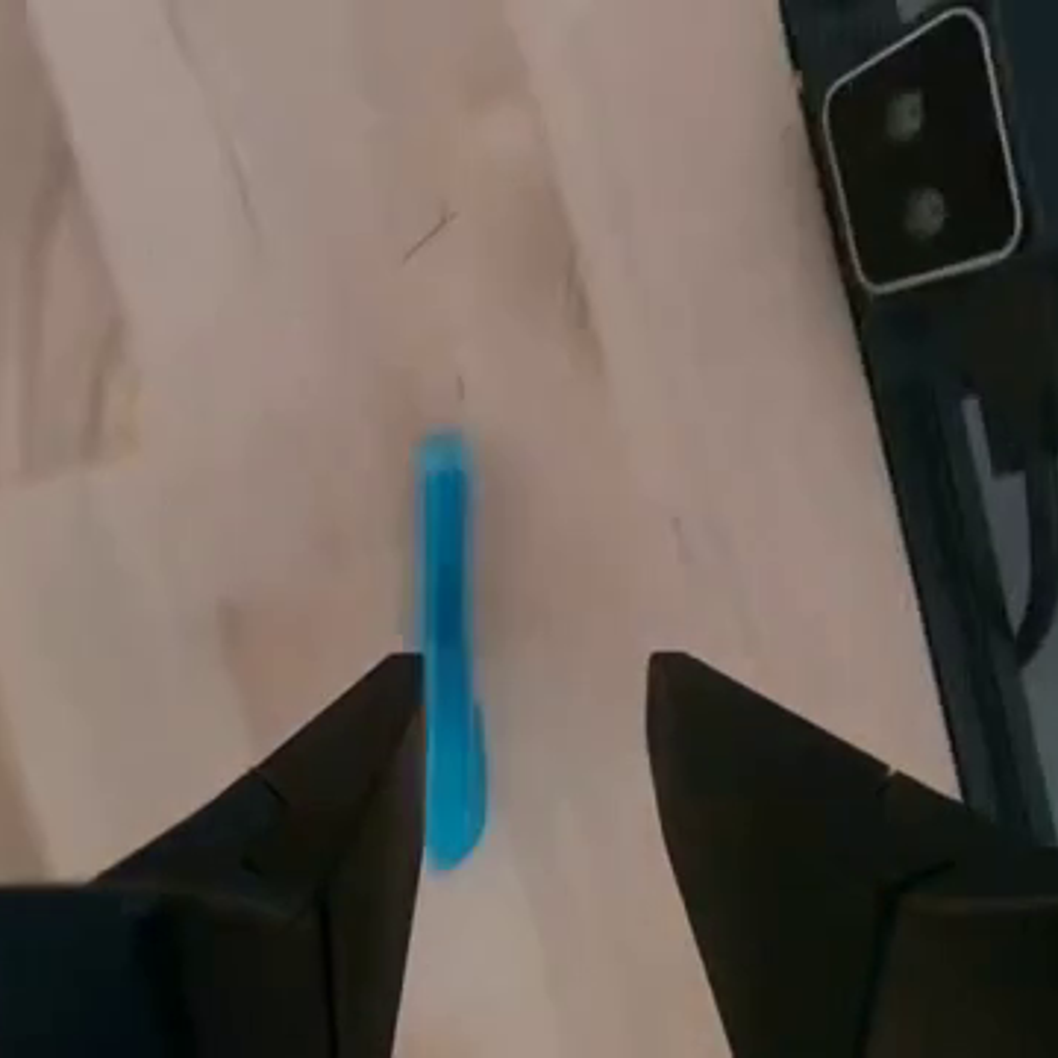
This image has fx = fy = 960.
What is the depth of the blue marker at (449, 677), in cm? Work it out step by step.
Actual size ≈ 9.1 cm
Edge pixels: (438, 430), (459, 864)
Size in pixels = √((459 - 438)² + (864 - 430)²) = 435 px
Depth = focal length × actual size / size in pixels = 960 × 9.1 / 435 = 20.1 cm
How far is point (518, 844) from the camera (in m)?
0.206
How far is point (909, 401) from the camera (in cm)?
20.8
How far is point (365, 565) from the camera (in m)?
0.197
